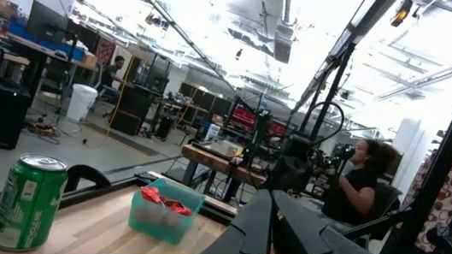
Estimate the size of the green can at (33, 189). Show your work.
Physical size ≈ 12.8 cm
Endpoints: (13, 249), (45, 156)
Size in the image = sqrt((45 - 13)^2 + (249 - 156)^2) = 98 px
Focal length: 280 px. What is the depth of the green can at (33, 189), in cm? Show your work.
Distance = focal length * physical size / size in the image = 280 * 12.8 / 98 = 36.6 cm
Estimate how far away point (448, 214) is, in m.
3.118
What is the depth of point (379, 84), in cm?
493.7
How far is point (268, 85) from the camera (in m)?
5.368
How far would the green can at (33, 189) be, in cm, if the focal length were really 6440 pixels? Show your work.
Distance = focal length * physical size / size in the image = 6440 * 12.8 / 98 = 841.1 cm
